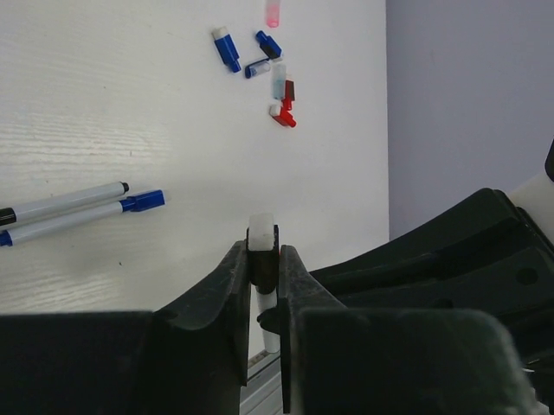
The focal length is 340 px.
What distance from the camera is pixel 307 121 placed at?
45.0 cm

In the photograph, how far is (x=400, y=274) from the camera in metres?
0.154

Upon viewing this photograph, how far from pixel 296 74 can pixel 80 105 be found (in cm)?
27.5

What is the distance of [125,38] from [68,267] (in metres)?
0.166

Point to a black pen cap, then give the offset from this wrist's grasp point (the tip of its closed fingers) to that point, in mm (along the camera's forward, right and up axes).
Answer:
(265, 264), offset (-18, 0, -4)

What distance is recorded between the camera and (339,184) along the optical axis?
531mm

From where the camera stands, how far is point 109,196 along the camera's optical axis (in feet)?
0.765

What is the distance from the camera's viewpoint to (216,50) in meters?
0.315

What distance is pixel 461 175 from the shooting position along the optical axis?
69.8 cm

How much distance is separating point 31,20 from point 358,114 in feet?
1.587

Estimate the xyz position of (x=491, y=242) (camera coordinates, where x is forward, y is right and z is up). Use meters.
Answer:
(0.148, 0.093, -0.013)

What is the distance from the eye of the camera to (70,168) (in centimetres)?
21.5

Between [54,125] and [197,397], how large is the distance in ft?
0.691

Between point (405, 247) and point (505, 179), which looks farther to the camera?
point (505, 179)

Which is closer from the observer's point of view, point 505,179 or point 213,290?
point 213,290

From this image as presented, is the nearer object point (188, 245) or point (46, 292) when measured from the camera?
point (46, 292)

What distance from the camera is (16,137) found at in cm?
19.2

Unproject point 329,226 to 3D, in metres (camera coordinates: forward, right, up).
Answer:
(0.507, 0.074, -0.022)
